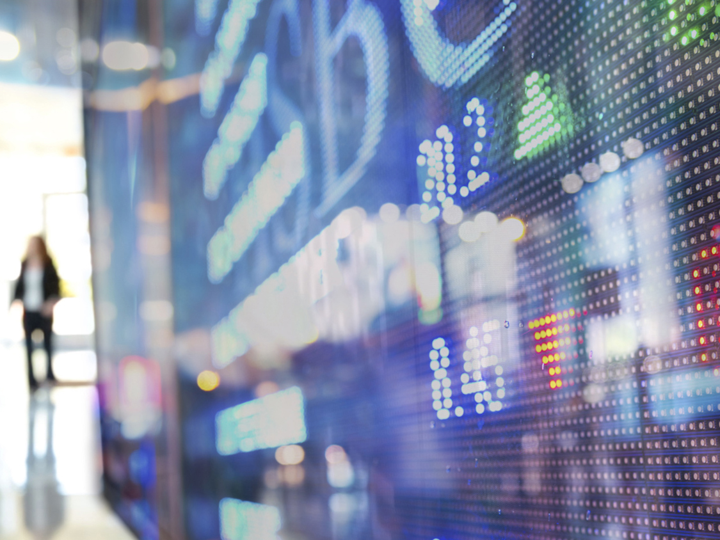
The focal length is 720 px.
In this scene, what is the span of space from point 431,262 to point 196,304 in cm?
176

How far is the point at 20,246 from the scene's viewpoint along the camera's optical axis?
16207 millimetres

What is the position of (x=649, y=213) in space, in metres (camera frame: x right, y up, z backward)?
(0.29, 0.06, -0.73)

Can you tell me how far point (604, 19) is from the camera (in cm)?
77

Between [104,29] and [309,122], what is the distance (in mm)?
2794

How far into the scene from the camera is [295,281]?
5.87 feet

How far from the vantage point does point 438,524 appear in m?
1.12

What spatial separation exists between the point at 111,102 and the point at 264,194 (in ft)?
7.64

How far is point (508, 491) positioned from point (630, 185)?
1.42ft

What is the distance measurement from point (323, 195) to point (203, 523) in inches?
63.4

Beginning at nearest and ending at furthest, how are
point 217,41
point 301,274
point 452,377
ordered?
point 452,377 → point 301,274 → point 217,41

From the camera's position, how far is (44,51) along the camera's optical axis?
789 centimetres

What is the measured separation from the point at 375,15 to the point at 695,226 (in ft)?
2.58

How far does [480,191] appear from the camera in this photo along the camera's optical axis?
1.01m

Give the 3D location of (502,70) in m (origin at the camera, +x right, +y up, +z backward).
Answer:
(0.19, 0.26, -0.95)

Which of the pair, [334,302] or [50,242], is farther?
[50,242]

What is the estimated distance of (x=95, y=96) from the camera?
4.78 meters

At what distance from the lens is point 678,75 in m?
0.69

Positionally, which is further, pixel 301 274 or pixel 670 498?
pixel 301 274

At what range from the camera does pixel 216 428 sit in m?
2.67

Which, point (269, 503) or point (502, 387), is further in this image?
point (269, 503)

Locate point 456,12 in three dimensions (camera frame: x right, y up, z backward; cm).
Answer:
(14, 37, -104)

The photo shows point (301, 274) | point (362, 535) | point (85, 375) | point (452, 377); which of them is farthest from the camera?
point (85, 375)
